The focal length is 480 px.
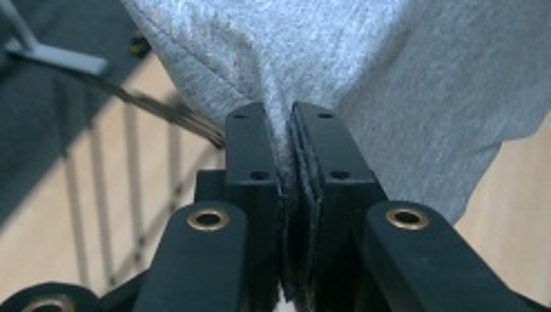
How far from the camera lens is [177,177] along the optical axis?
45.8cm

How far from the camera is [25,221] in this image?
0.454 meters

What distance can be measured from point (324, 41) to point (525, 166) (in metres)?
0.345

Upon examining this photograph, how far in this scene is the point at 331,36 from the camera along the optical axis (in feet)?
0.397

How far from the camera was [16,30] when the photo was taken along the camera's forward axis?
166.4 centimetres

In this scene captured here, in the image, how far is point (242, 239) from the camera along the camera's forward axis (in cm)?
7.1

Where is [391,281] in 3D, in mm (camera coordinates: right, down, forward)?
(16, 17, 68)

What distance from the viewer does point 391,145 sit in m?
0.165

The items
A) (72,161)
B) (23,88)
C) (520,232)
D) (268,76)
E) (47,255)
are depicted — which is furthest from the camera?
(23,88)

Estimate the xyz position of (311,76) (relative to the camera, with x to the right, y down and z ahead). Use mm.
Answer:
(8, -18, 110)

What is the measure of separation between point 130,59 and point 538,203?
1.486 m

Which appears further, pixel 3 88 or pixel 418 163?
pixel 3 88

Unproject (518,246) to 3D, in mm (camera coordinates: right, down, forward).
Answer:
(177, 66, 364)

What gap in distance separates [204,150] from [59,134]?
1190 millimetres

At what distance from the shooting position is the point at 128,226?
43.2 centimetres

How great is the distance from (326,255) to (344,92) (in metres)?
0.041

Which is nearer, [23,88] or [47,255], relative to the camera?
[47,255]

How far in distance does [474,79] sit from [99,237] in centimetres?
35.1

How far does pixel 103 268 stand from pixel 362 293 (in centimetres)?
37.3

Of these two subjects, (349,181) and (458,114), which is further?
(458,114)

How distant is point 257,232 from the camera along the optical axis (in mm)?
85

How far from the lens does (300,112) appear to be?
0.332 feet

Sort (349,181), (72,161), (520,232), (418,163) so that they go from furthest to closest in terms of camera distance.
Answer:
(72,161)
(520,232)
(418,163)
(349,181)
